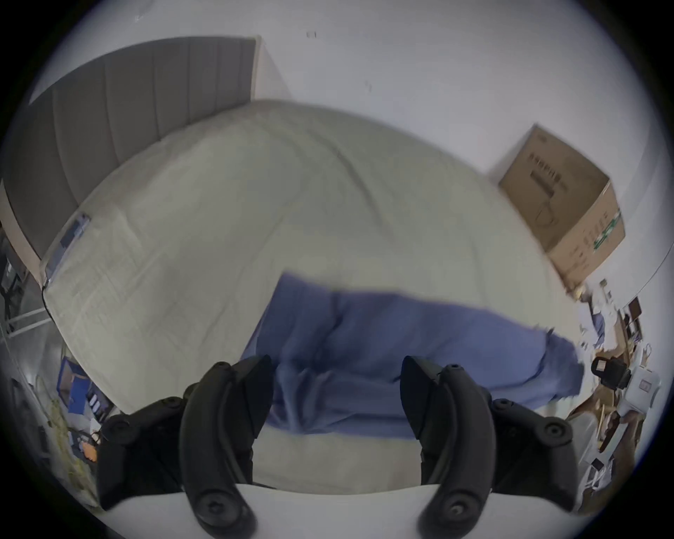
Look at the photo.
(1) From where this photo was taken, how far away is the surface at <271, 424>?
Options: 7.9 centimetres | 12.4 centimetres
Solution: 12.4 centimetres
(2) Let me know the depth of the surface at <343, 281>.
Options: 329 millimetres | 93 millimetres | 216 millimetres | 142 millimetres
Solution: 216 millimetres
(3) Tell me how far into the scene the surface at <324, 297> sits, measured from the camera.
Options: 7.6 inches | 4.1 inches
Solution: 7.6 inches
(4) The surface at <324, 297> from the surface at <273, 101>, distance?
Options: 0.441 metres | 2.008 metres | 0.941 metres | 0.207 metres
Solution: 0.941 metres
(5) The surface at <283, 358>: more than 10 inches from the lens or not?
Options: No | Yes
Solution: No
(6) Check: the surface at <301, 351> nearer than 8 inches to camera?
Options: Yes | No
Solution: Yes
